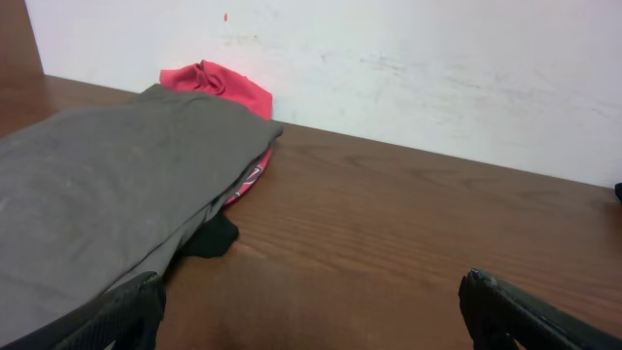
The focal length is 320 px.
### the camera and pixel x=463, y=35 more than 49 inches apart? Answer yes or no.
No

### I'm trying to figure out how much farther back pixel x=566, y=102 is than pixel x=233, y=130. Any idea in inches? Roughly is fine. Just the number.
4

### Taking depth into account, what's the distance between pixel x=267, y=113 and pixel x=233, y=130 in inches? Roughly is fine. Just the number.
4

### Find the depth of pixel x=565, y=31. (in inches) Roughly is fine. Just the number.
20

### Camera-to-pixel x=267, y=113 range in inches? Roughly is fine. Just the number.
22

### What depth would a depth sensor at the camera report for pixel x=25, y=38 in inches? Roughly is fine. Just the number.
23

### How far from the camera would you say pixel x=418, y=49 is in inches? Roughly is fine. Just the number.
21

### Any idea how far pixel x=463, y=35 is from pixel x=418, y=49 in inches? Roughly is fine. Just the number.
3

